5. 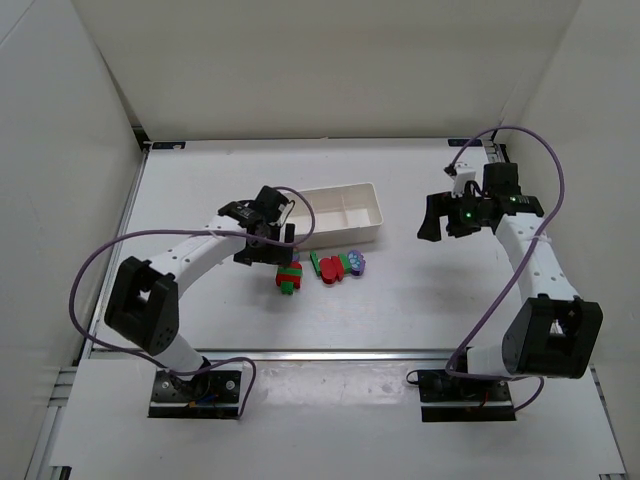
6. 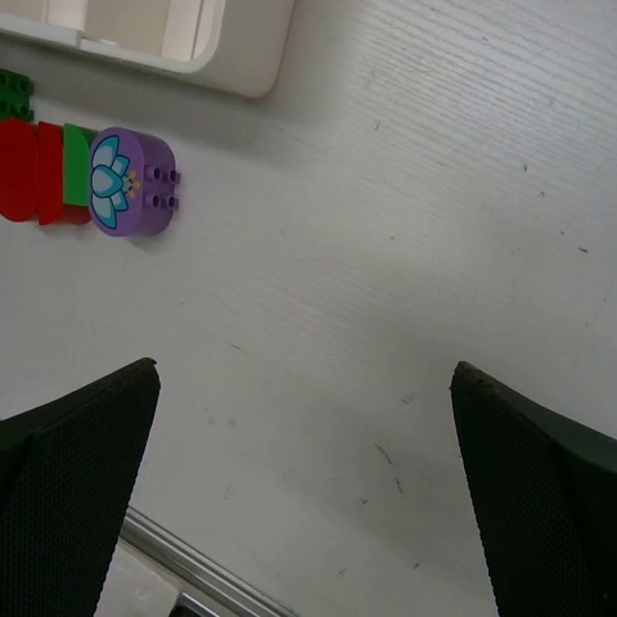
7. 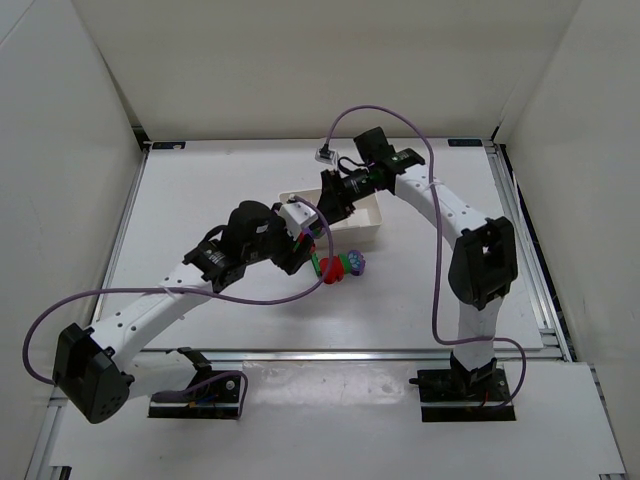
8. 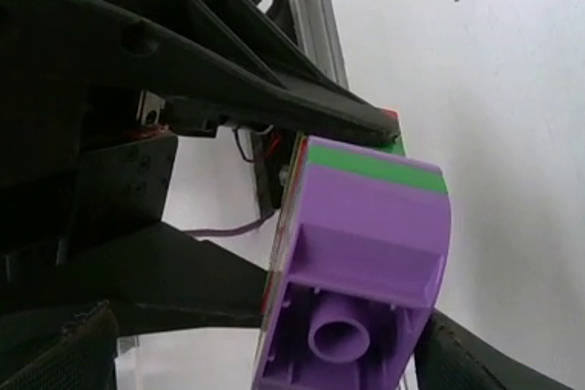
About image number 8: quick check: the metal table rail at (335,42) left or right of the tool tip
Right
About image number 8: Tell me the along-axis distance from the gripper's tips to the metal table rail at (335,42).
Around 38.1 cm
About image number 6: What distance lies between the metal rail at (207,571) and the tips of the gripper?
Around 28.8 cm
